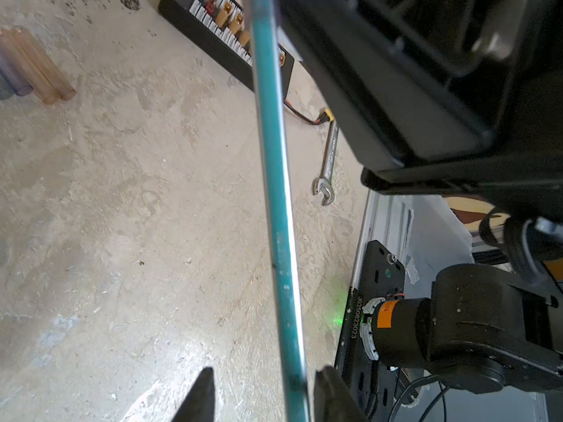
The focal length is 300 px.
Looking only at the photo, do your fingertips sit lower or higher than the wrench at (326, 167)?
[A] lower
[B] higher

A

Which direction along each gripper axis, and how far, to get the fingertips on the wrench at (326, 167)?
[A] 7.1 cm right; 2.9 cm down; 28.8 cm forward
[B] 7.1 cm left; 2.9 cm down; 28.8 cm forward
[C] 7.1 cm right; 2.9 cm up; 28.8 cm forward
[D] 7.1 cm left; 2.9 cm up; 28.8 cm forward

A

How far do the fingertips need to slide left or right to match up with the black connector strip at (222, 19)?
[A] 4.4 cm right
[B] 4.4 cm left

B

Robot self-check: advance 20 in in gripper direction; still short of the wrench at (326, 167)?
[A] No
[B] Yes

A

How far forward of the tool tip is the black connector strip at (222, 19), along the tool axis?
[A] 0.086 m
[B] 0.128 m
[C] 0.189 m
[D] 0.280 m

D

